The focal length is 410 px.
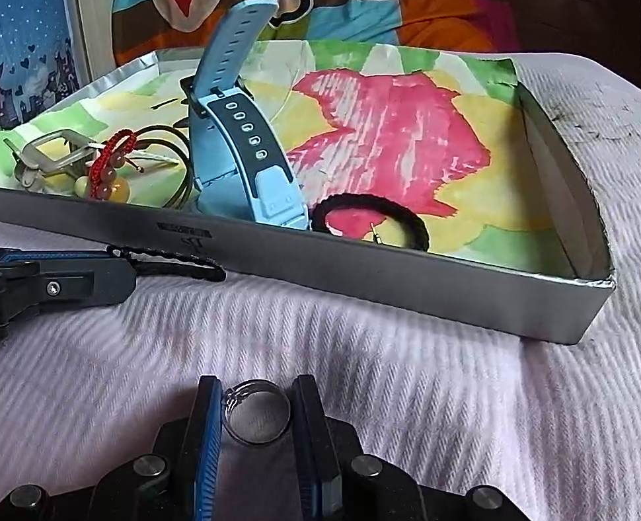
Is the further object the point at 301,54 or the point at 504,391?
the point at 301,54

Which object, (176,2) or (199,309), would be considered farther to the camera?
(176,2)

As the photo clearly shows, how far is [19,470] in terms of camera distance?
0.09 m

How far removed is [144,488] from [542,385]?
122 millimetres

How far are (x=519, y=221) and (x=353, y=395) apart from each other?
0.14 m

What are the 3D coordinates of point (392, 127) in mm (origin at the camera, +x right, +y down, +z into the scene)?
(52, -91, 269)

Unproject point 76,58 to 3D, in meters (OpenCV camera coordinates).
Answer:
(-0.731, -0.661, 0.997)

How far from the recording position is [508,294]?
12.8cm

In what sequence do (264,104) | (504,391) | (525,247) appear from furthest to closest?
(264,104) → (525,247) → (504,391)

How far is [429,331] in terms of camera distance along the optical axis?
0.442 feet

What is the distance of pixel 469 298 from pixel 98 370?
129 mm

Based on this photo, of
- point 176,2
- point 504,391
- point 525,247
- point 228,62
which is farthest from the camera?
point 176,2

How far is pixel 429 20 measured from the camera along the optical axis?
1.03 meters

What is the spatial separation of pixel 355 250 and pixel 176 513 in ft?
0.31

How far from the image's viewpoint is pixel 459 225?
7.53 inches

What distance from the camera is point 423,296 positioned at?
138 mm

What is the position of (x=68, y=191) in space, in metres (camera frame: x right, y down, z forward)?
(-0.135, -0.040, 0.188)

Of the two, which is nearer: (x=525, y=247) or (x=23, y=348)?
(x=23, y=348)

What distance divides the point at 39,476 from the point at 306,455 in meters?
0.09

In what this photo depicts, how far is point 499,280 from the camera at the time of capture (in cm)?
12.5

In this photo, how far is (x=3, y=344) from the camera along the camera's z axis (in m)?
0.12

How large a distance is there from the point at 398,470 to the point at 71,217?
0.560ft

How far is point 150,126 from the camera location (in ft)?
0.84
